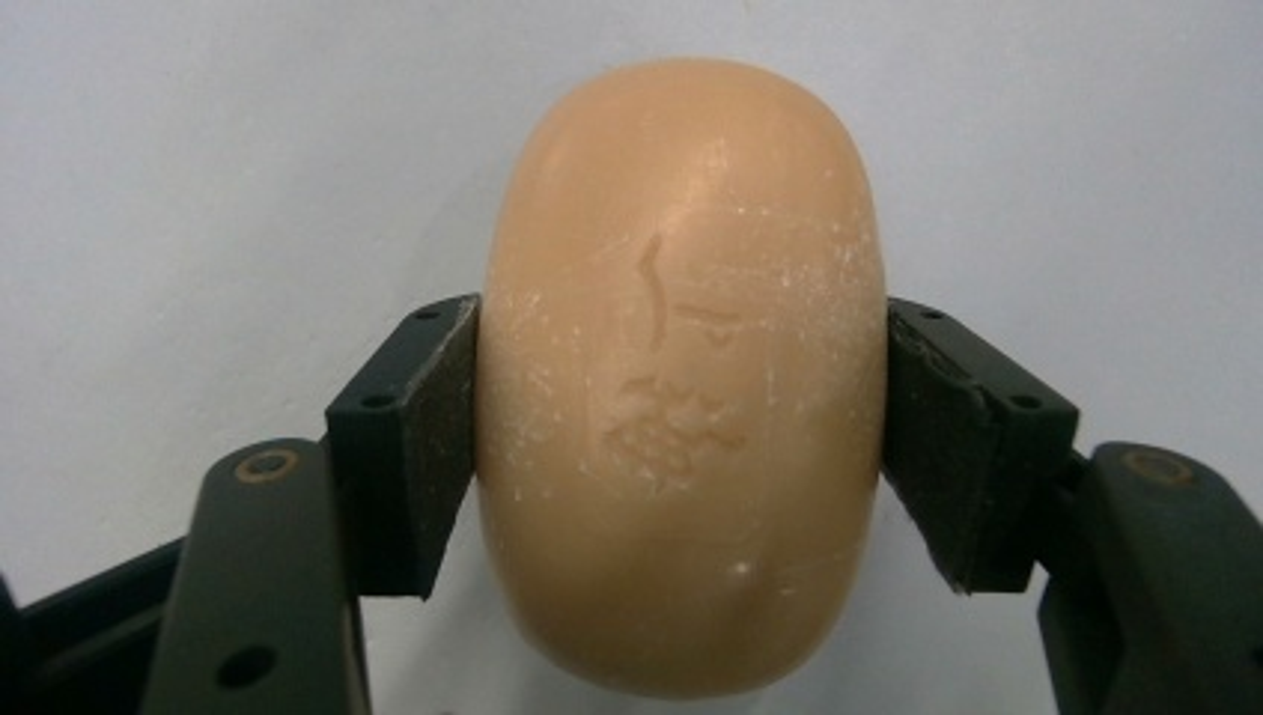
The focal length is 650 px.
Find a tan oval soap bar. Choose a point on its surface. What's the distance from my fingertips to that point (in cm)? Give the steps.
Where the fingertips would meet: at (660, 329), depth ~ 10.8 cm
Tan oval soap bar: at (680, 332), depth ~ 7.8 cm
Ahead = object depth - fingertip depth = 7.8 - 10.8 = -3.0 cm
Right of the fingertips ~ 0.1 cm
Down from the fingertips ~ 0.2 cm
Total distance = sqrt(ahead**2 + right**2 + down**2) = sqrt((-3.0)**2 + 0.1**2 + 0.2**2) = 3.0 cm
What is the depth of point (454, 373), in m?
0.088
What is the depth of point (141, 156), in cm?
13.2
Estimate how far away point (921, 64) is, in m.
0.127
